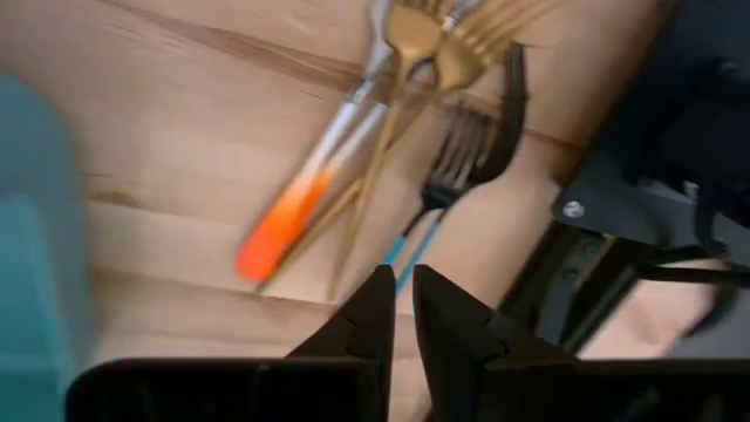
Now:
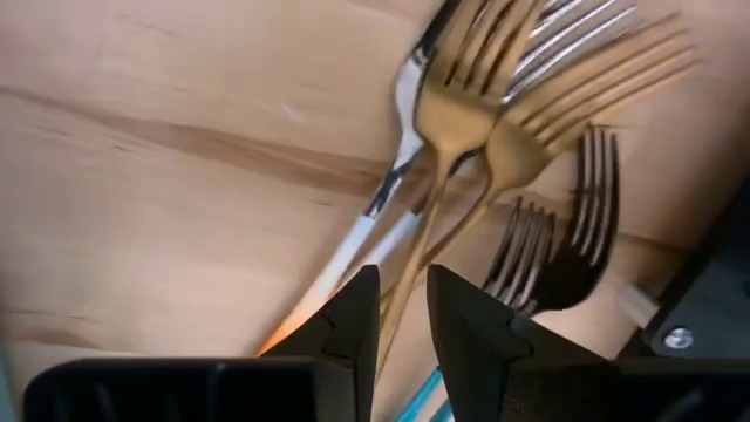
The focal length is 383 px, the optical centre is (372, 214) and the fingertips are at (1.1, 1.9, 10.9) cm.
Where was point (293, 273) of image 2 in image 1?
[292, 152]
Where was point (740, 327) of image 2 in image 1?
[616, 201]
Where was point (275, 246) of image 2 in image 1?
[280, 129]
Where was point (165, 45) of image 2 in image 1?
out of view
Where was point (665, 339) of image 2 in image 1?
[563, 209]
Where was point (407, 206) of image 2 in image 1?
[377, 100]
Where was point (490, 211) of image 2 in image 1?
[437, 108]
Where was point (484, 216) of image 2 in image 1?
[433, 112]
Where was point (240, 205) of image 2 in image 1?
[255, 94]
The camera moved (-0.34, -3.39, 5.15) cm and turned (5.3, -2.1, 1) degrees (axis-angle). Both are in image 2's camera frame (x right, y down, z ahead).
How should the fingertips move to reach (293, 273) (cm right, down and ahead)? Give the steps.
Match in image 1: (292, 152)
Lens distortion: small
Corrected for the turn = (292, 152) rotated by (-5.3, 2.1, -1) degrees = (307, 189)
Parallax in y = 189 - 273 = -84 px
Pixels from centre = 189 - 214 = -25 px
Depth = (focal length * move down - pixels from centre * move ahead) / parallax = (383 * (-3.39) - (-25) * 5.15) / (-84) = (-1298.37 - (-128.75)) / (-84) = -1169.62 / (-84) = 13.9 cm
Right of the camera = (x - centre x) * depth / focal length = (293 - 372) * 13.9 / 383 = -2.9 cm
Down from the camera = (y - centre y) * depth / focal length = (273 - 214) * 13.9 / 383 = 2.1 cm
Offset = (right, down, depth) - fingertips = (-2.9, 2.1, 13.9) - (1.1, 1.9, 10.9) = (-4.0, 0.2, 3.0) cm
Is that point where the fingertips would close? no
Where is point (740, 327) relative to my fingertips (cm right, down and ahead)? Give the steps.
Match in image 1: (616, 201)
Lens distortion: small
Corrected for the turn = (616, 201) rotated by (-5.3, 2.1, -1) degrees = (636, 232)
Parallax in x = 636 - 740 = -104 px
Pixels from centre = 636 - 372 = 264 px
Depth = (focal length * move right - pixels from centre * move ahead) / parallax = (383 * (-0.34) - 264 * 5.15) / (-104) = (-130.22 - 1359.6) / (-104) = -1489.82 / (-104) = 14.3 cm
Right of the camera: about 13.9 cm
Down from the camera: about 4.3 cm
Offset = (right, down, depth) - fingertips = (13.9, 4.3, 14.3) - (1.1, 1.9, 10.9) = (12.8, 2.4, 3.4) cm
Is that point where the fingertips would close? no
